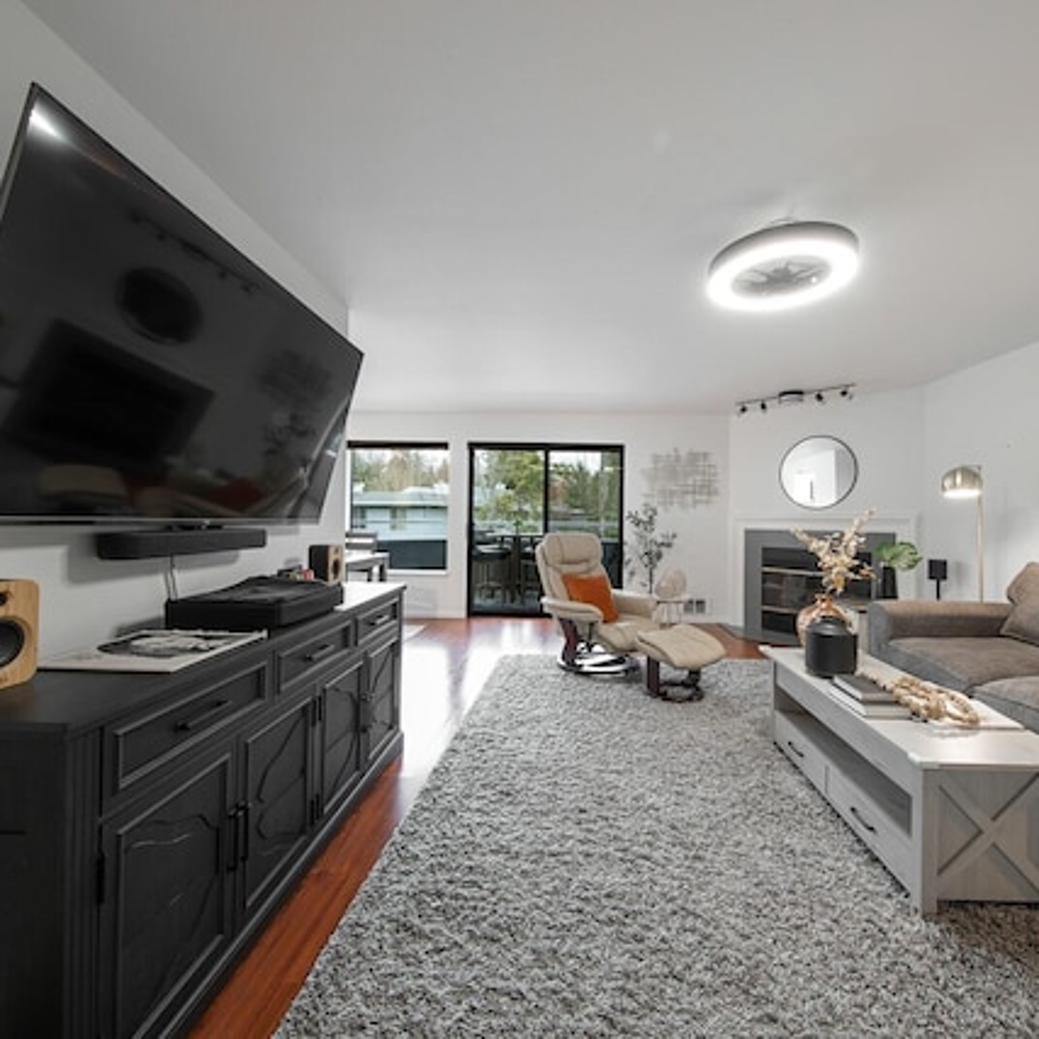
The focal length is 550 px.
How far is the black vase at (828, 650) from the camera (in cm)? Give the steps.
Endpoints: (830, 615), (830, 679)
Actual size ≈ 28.0 cm
Size in the image = 679 - 615 = 64 px
Depth = focal length × actual size / size in the image = 550 × 28.0 / 64 = 240.6 cm
